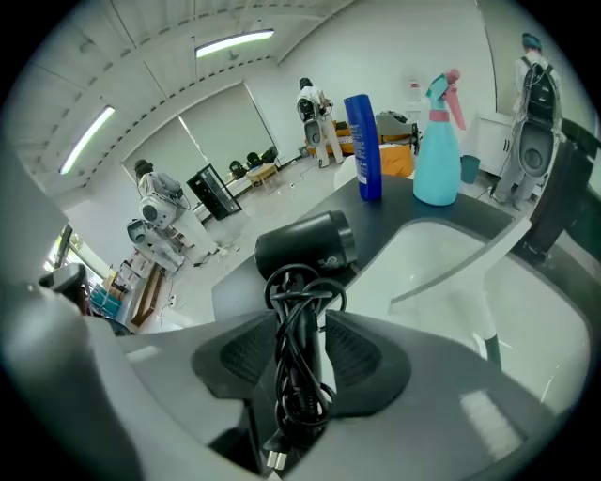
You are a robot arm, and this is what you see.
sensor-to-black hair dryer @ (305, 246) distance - 0.15 metres
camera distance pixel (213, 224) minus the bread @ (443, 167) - bread not visible
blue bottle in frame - yes
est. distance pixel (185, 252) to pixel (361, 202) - 3.75 metres
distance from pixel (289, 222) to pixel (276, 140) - 3.10 metres
